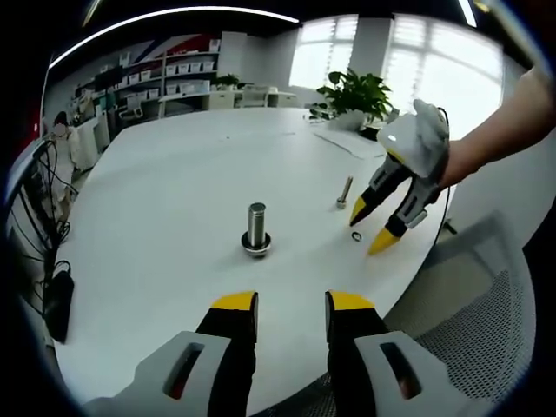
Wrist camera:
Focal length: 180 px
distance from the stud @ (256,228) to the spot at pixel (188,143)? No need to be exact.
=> About 18 inches.
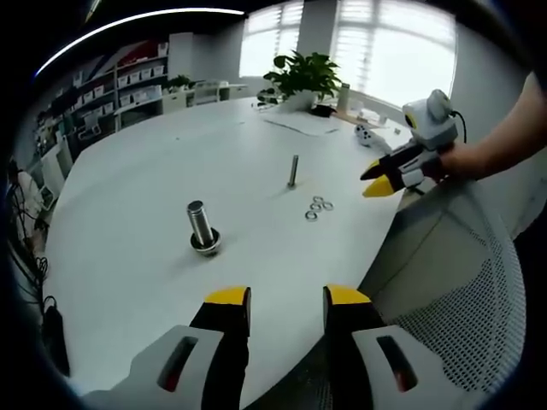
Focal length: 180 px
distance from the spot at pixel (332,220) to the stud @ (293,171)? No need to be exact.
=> About 4 inches.
